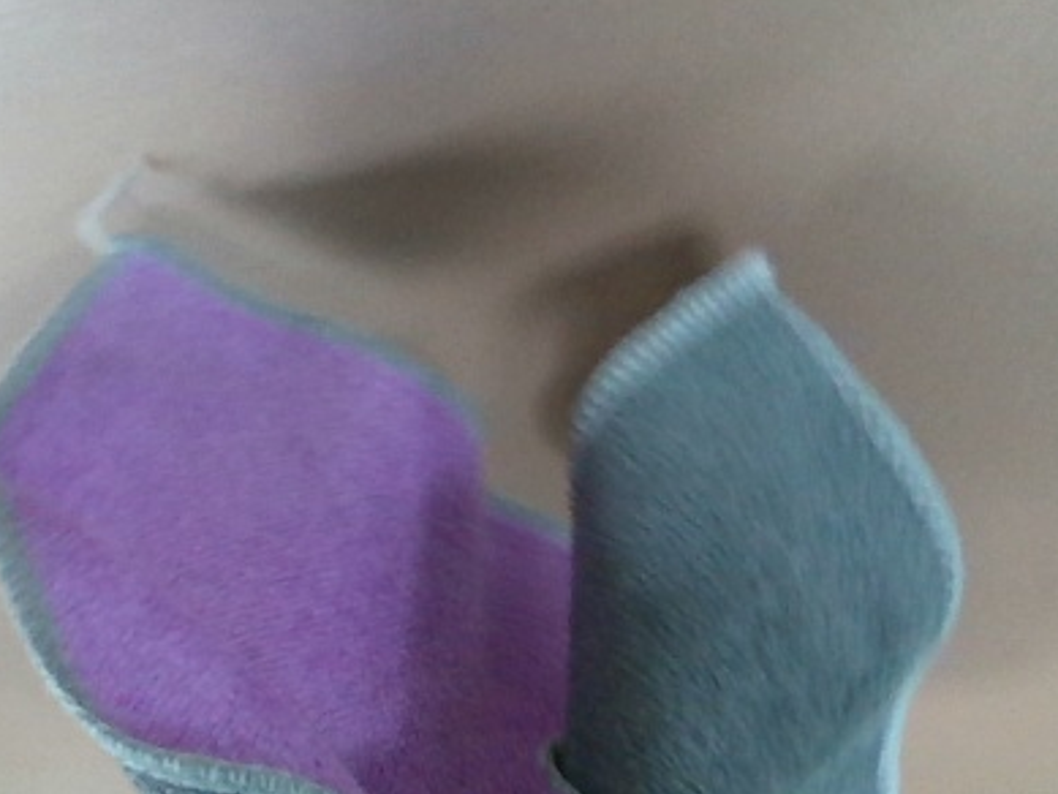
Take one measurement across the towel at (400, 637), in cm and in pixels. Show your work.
Real size ≈ 14.6 cm
Opposite edges: (26, 628), (931, 652)
Size in the image = √((931 − 26)² + (652 − 628)²) = 905 px
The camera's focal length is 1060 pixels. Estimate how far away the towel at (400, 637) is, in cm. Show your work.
Distance = focal length × real size ÷ size in the image = 1060 × 14.6 ÷ 905 = 17.1 cm
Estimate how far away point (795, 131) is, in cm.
20.4
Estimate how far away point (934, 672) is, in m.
0.291
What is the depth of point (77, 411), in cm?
19.3
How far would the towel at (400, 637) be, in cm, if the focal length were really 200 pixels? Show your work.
Distance = focal length × real size ÷ size in the image = 200 × 14.6 ÷ 905 = 3.2 cm
